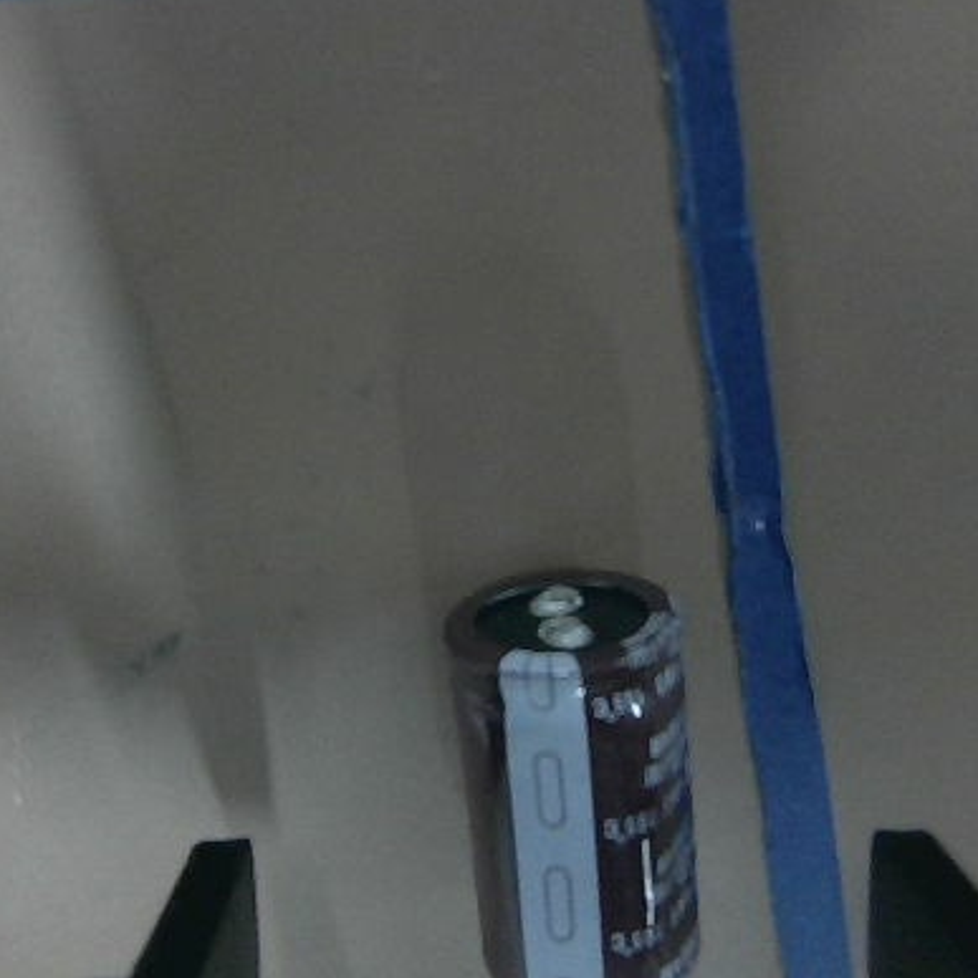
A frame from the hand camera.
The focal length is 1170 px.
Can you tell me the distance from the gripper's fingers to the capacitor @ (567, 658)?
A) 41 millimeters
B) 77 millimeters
A
